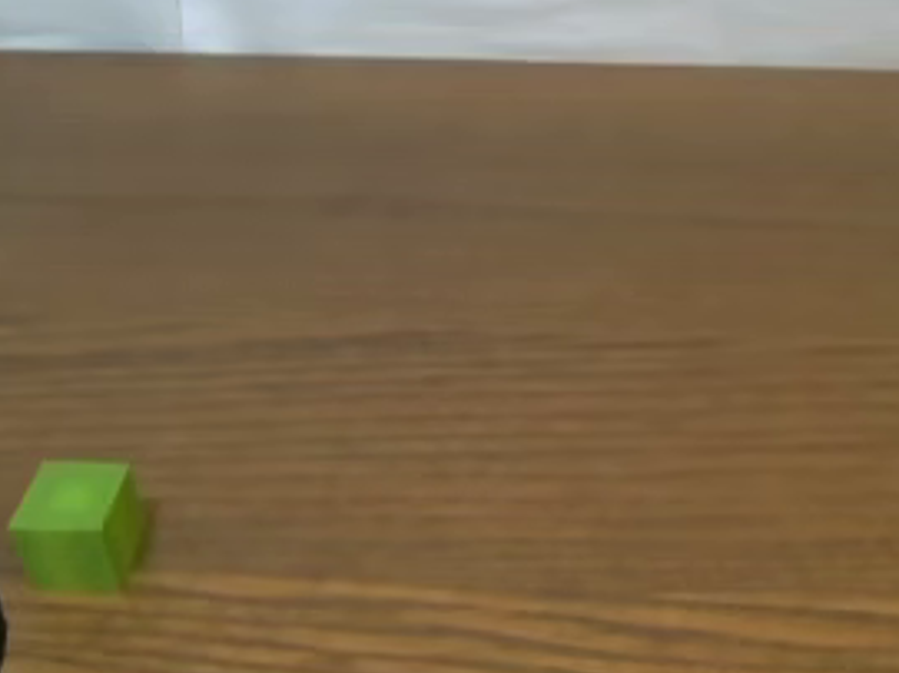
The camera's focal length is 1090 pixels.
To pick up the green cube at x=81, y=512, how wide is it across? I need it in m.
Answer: 0.036 meters
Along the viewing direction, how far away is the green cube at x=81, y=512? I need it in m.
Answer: 0.298 meters
